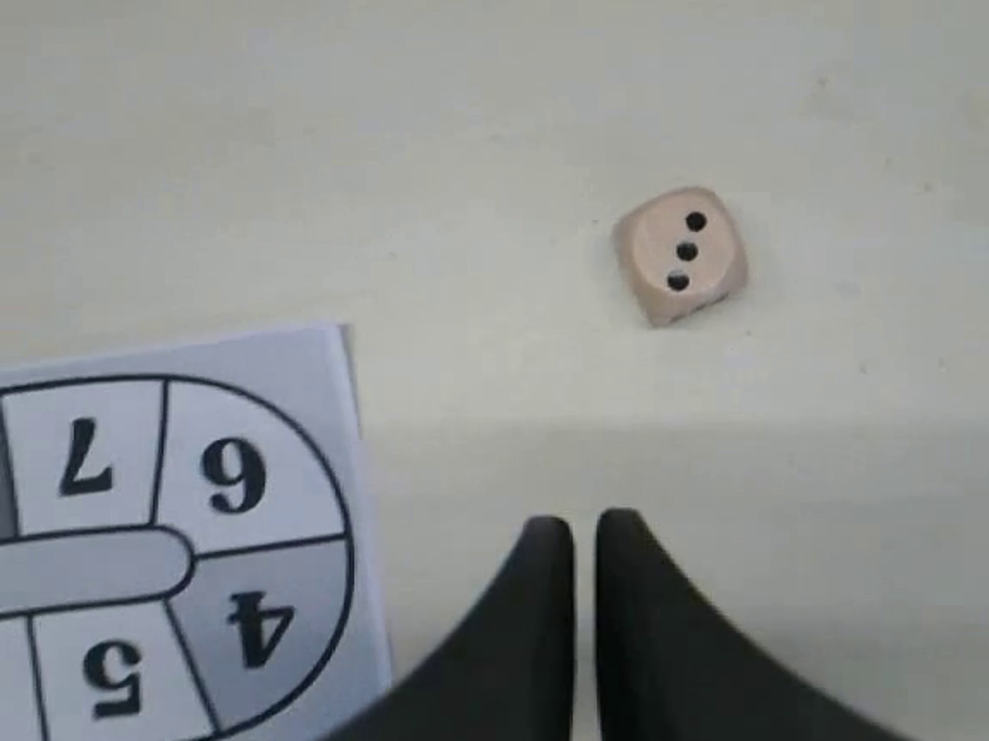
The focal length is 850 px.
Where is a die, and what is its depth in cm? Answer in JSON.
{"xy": [678, 244], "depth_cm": 21.7}
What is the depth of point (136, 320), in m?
0.26
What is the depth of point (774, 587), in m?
0.24
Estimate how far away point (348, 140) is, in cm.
25.4
